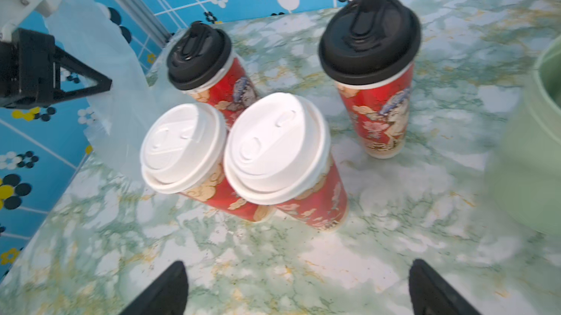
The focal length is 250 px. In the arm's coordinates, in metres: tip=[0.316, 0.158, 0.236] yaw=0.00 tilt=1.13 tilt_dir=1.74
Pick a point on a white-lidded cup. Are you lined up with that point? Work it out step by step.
White-lidded cup: at (280, 167)
Spot straight below the gripper: (362, 311)
Error right in the image ~ -0.024 m
Error up in the image ~ 0.069 m
Image right, in the arm's axes = (cos(yaw), sin(yaw)) = (cos(0.00), sin(0.00)) = (1.000, 0.000)
Image up, in the arm's axes = (-sin(yaw), cos(yaw)) = (0.000, 1.000)
Move = error right * image right + error up * image up = -0.024 * (1.000, 0.000) + 0.069 * (0.000, 1.000) = (-0.024, 0.069) m
Target = tip + move = (0.316, 0.158) + (-0.024, 0.069) = (0.292, 0.227) m
Distance to move = sqrt((-0.024)**2 + 0.069**2) = 0.073 m
Lined up (within 0.02 m)? 0.073 >= 0.02, so no
